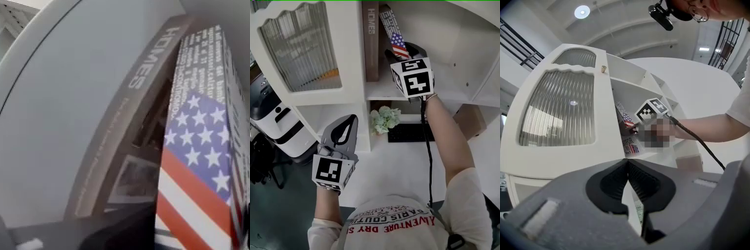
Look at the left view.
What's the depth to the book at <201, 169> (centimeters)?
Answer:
About 6.3 cm.
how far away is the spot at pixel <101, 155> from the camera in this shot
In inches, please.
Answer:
About 4.5 in.
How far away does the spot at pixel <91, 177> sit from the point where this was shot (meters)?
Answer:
About 0.114 m.
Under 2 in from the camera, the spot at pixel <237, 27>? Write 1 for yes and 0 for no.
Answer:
0
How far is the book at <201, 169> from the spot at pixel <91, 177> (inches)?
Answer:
About 3.1 in.
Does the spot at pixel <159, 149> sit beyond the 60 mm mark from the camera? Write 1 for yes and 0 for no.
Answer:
1
